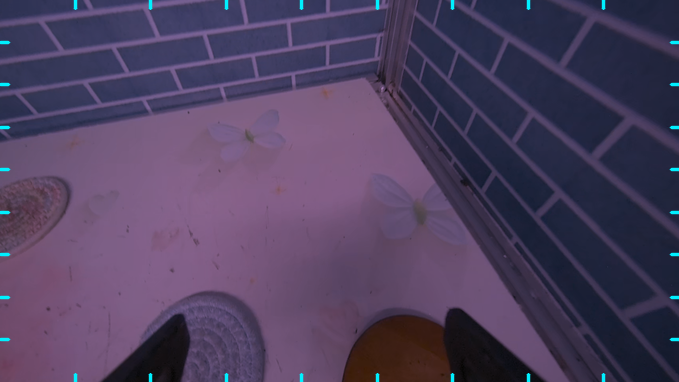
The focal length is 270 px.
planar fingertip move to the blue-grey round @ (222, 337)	left 7.6 cm and down 13.3 cm
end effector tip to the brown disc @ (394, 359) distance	15.4 cm
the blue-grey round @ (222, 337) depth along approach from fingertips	8.0 cm
